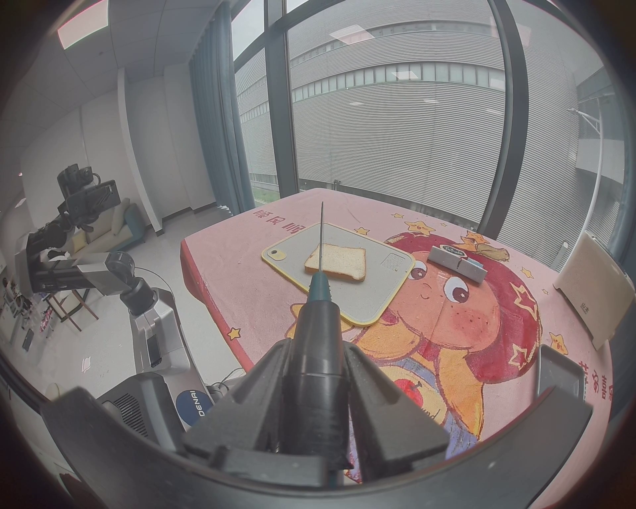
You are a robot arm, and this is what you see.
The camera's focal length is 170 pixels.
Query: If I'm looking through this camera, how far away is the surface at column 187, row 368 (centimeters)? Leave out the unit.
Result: 24.3
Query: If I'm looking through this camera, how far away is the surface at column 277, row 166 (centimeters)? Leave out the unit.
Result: 131.7
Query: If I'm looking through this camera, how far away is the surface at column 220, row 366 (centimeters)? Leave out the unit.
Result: 81.3
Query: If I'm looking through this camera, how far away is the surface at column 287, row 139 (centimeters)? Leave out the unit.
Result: 122.2
